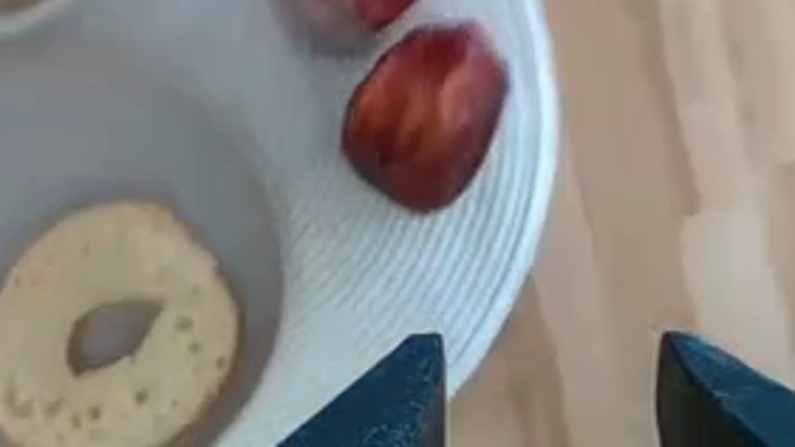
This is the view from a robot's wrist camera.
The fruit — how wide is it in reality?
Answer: 5.5 centimeters.
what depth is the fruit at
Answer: 35.5 centimeters.
